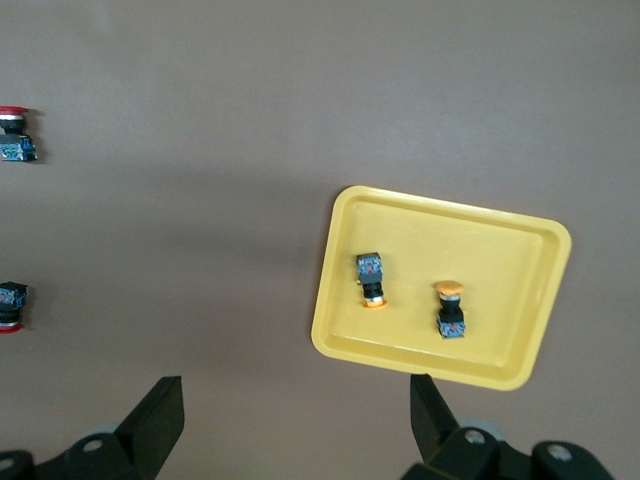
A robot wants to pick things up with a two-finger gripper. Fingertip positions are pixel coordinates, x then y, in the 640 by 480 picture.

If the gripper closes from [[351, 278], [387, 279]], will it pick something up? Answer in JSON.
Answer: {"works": true}

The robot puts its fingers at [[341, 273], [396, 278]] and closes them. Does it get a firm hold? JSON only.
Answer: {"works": true}

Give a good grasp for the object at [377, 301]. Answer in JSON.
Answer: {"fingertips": [[350, 280], [389, 276]]}

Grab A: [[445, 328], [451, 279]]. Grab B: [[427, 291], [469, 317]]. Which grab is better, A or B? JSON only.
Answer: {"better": "B", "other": "finger_hits_object"}

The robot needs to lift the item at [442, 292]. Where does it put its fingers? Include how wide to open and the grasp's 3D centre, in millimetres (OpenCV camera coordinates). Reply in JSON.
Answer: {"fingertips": [[429, 309], [468, 306]], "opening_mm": 56, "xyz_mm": [190, 100, 580]}

